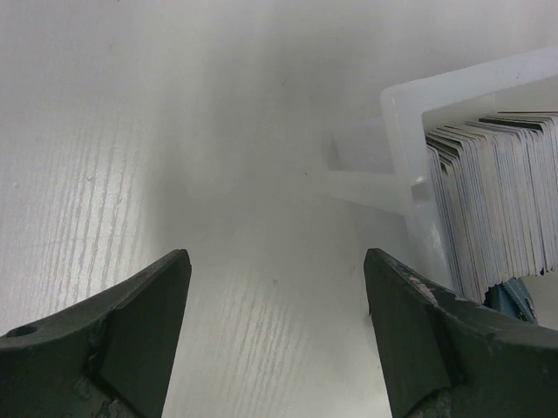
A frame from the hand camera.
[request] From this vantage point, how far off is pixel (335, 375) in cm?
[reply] 21.0
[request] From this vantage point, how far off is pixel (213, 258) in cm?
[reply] 18.6
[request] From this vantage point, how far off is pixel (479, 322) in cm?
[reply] 7.6
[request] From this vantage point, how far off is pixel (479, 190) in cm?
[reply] 12.6
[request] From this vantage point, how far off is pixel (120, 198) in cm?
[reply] 17.3
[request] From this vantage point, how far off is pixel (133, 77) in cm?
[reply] 16.8
